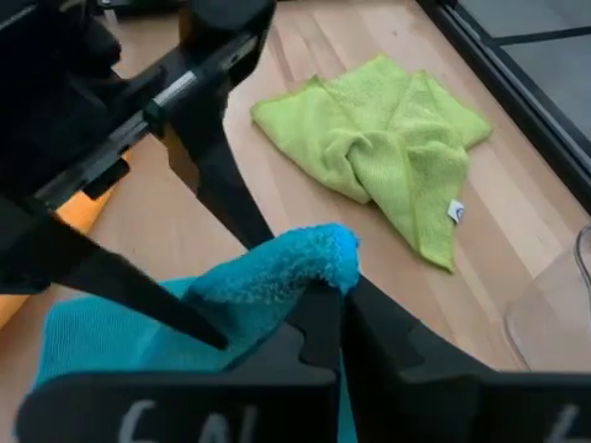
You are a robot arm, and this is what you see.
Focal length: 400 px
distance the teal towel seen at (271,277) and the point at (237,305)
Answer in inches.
1.1 inches
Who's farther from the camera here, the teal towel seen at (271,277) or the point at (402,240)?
the point at (402,240)
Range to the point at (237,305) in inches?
5.3 inches
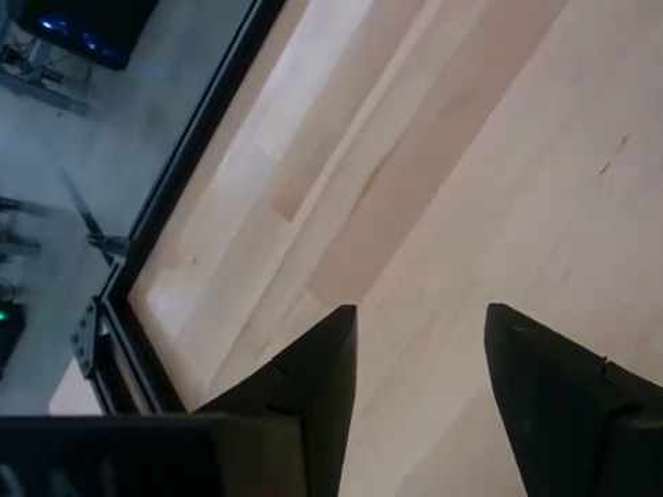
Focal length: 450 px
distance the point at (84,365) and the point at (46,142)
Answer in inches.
132.0 inches
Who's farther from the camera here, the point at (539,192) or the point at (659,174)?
the point at (539,192)
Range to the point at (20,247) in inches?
120.0 inches
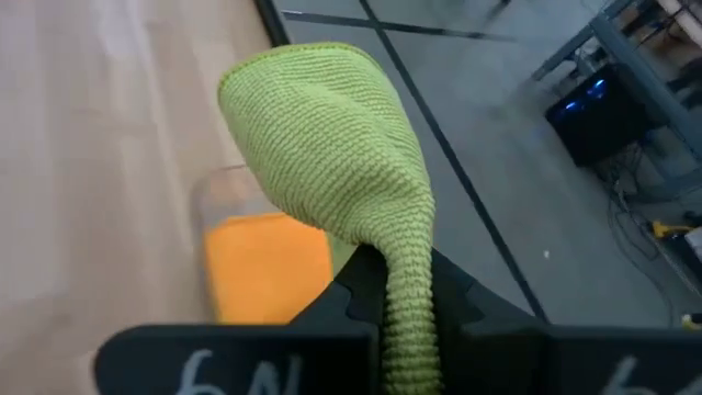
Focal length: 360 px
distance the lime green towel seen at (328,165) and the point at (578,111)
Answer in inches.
115.4 inches
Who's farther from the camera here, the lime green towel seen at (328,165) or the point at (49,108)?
the point at (49,108)
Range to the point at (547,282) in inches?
72.1 inches
